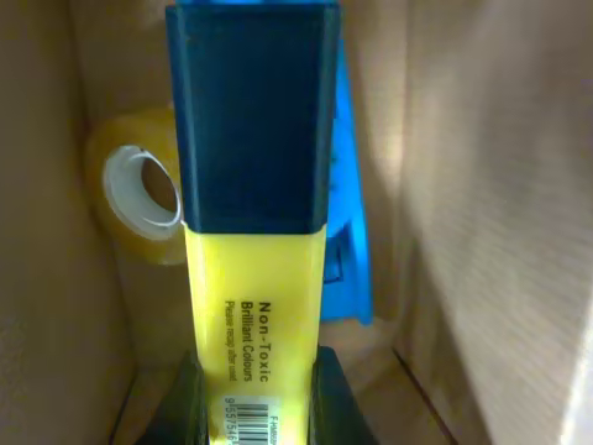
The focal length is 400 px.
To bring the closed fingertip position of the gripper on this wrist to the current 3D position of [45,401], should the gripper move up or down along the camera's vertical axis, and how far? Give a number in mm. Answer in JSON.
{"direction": "down", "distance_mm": 21}

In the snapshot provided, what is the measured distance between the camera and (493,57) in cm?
11.8

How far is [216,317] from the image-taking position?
0.236 feet

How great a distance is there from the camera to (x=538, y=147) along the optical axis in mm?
106

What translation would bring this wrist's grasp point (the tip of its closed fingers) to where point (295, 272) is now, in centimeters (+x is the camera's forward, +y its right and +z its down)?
(-2.5, 0.9, -2.6)

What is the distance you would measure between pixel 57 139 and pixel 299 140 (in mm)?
112

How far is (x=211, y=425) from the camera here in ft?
0.194

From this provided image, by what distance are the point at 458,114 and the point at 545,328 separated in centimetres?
7.0

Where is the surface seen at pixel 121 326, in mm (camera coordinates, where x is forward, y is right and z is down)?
(177, -80, 48)

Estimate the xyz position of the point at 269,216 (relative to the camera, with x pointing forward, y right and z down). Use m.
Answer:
(0.065, -0.004, -0.001)

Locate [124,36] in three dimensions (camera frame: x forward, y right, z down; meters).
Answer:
(0.150, -0.067, -0.073)

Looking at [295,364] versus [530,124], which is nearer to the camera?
[295,364]

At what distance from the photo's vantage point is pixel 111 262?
0.170m

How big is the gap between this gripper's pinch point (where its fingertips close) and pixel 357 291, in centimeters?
8.7

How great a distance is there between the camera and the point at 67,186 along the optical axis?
0.450ft

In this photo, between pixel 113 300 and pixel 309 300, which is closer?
pixel 309 300

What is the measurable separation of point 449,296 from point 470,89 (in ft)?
0.241

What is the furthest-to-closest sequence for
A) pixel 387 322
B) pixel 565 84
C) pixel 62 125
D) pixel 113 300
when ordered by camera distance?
pixel 387 322
pixel 113 300
pixel 62 125
pixel 565 84

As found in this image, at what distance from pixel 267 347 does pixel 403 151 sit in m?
0.129

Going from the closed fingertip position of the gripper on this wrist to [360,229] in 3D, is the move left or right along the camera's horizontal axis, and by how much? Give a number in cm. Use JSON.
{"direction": "right", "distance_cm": 3.3}

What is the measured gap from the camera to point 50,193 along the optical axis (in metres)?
0.126

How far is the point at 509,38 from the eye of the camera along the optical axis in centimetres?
11.1

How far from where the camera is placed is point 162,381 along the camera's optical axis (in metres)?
0.189

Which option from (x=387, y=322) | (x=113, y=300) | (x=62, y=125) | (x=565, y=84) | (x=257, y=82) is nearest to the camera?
(x=257, y=82)

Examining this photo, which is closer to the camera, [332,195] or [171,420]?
[171,420]

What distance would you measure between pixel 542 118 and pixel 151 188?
13.0 centimetres

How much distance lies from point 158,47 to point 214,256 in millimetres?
121
